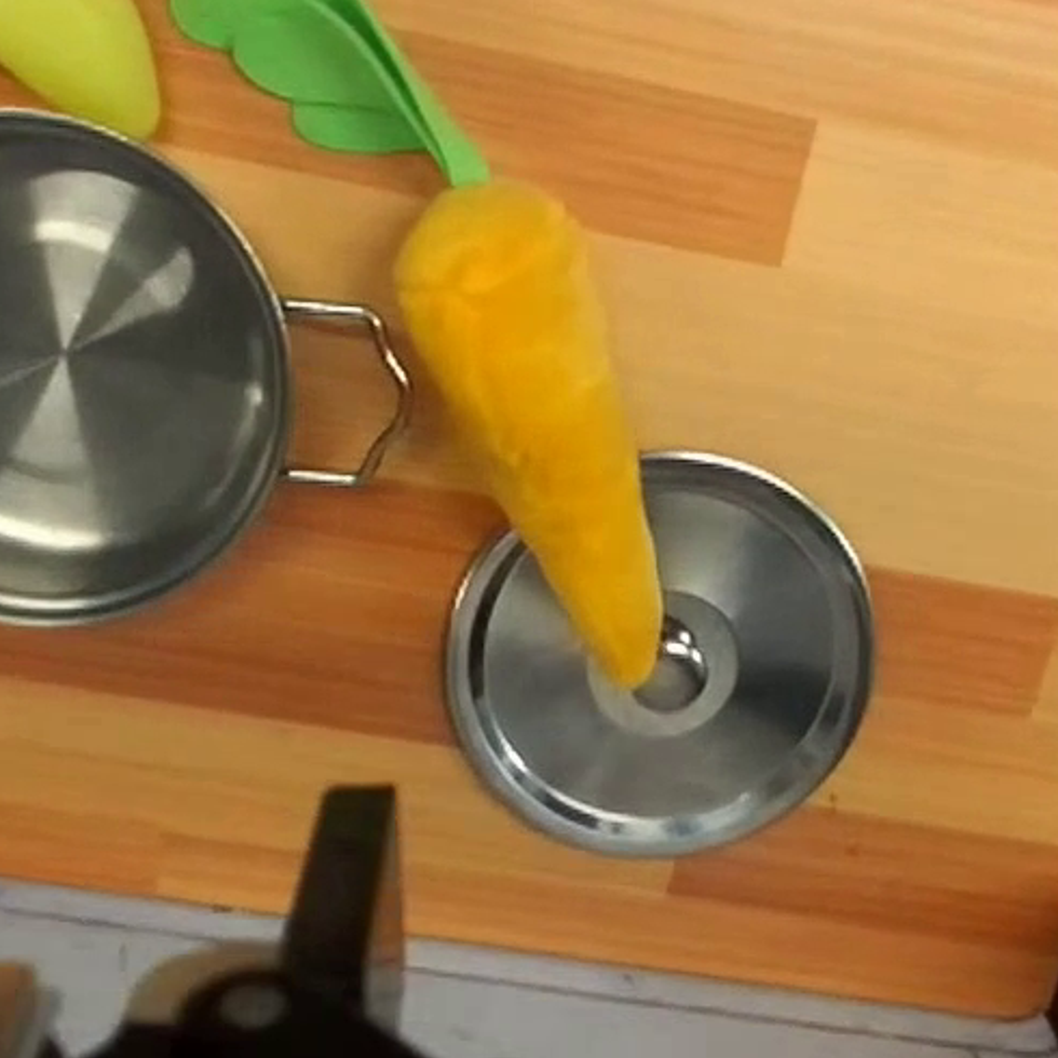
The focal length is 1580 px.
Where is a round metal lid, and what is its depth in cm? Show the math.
Position in the image: (648, 771)
Endpoints: (473, 766), (855, 560)
Apparent span = √((855 - 473)² + (766 - 560)²) = 434 px
Real span ≈ 10.3 cm
Depth = focal length · real span / apparent span = 1580 · 10.3 / 434 = 37.5 cm
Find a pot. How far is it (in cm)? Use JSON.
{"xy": [24, 312], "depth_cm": 33.4}
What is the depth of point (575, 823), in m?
0.386
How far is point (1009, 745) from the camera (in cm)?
39.8
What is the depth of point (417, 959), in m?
0.391
